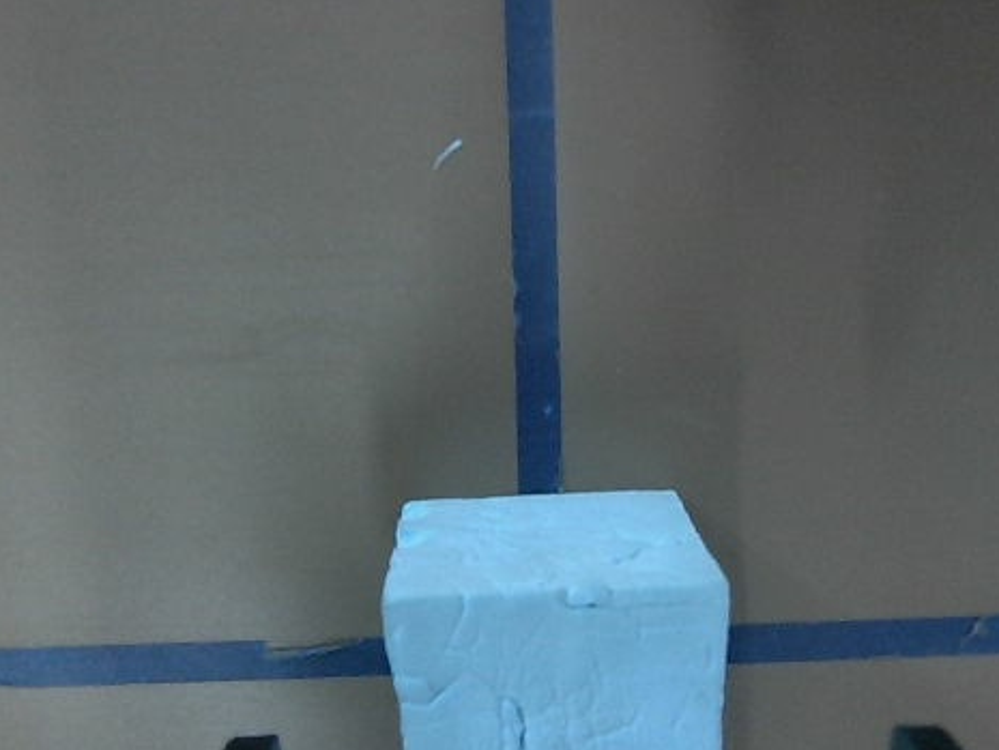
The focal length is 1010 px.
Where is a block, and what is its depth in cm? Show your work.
Location: (555, 624)
Edge pixels: (400, 707), (722, 692)
Span in pixels = √((722 - 400)² + (707 - 692)²) = 322 px
Physical span ≈ 6.1 cm
Distance = focal length · physical span / span in pixels = 1010 · 6.1 / 322 = 19.1 cm
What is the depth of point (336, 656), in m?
0.245
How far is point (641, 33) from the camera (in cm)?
21.3
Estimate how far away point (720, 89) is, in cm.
21.5
